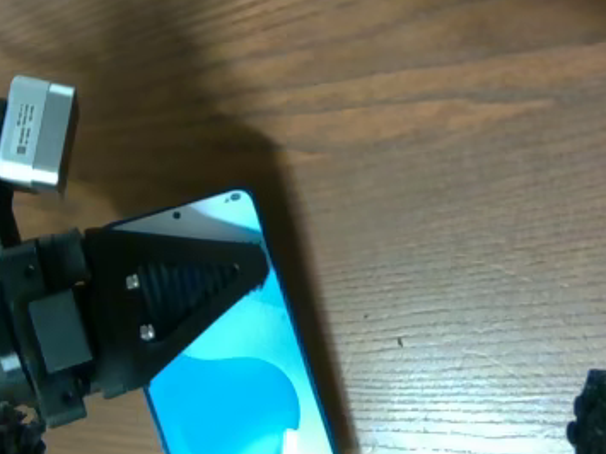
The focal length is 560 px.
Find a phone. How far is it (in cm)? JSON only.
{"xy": [231, 396], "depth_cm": 25.9}
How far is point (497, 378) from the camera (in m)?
0.25
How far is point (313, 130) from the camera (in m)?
0.28
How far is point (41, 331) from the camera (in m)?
0.19
